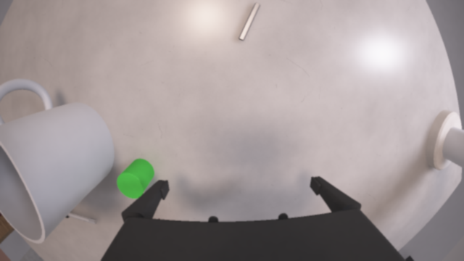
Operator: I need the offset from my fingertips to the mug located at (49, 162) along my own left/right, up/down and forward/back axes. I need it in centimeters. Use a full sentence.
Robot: The three-part move needed to put the fingertips on the mug located at (49, 162) is 12.8 centimeters to the left, 3.0 centimeters up and 4.0 centimeters back.
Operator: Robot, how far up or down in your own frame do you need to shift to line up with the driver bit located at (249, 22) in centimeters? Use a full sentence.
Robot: In the end effector frame, the vertical misalignment between the approach axis and the driver bit located at (249, 22) is 12.3 centimeters up.
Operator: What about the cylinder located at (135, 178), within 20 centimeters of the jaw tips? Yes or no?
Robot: yes
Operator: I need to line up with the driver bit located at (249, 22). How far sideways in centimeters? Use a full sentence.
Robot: Compared with the fingertips, the driver bit located at (249, 22) sits off to the side by 0.9 centimeters to the right.
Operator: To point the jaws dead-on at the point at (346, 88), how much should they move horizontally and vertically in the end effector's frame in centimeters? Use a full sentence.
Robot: Depth aside, aligning with the point at (346, 88) needs a move of 10.4 centimeters to the right and 7.1 centimeters up.
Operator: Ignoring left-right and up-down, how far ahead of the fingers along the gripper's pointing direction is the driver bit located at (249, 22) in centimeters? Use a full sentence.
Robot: Measured along the approach axis, the fingertips are short of the driver bit located at (249, 22) by 3.6 centimeters.
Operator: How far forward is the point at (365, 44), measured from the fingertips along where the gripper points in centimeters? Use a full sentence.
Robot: The forward offset of the point at (365, 44) from the gripper's fingertips along the approach axis is 4.0 centimeters.
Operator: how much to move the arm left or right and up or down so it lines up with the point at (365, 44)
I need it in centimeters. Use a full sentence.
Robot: Depth aside, aligning with the point at (365, 44) needs a move of 12.6 centimeters to the right and 11.8 centimeters up.
